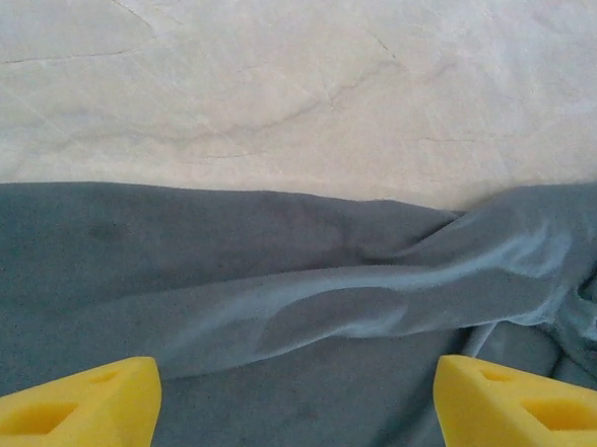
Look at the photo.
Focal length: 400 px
Q1. Tell me the distance from the viewpoint to the surface at (552, 171).
A1. It's about 351 millimetres away.

Q2. Give the 3D distance separating the surface at (280, 228) and the surface at (75, 56).
A2. approx 145 millimetres

Q3. Find the distance between the surface at (526, 142) and the camera.
A3. I'd say 341 millimetres.

Q4. How far back from the lens is the surface at (280, 228)?
A4. Roughly 242 millimetres from the viewpoint.

Q5. i need the depth for the surface at (87, 403)
A5. Close to 68 millimetres.

Q6. I'm trying to tell which is farther from the camera, the surface at (106, 329) or the surface at (409, 136).
A6. It would be the surface at (409, 136).

